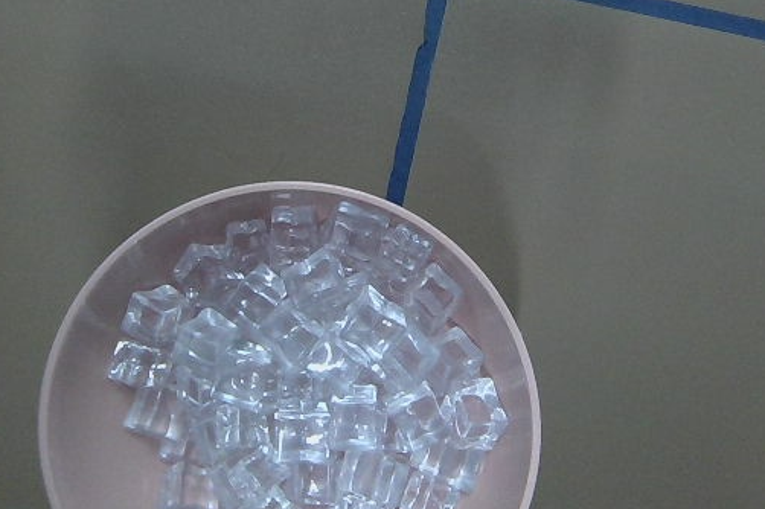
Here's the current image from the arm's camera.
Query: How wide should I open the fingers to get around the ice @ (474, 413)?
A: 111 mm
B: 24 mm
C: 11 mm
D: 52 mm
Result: B: 24 mm
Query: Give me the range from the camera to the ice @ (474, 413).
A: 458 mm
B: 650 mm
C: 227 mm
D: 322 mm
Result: D: 322 mm
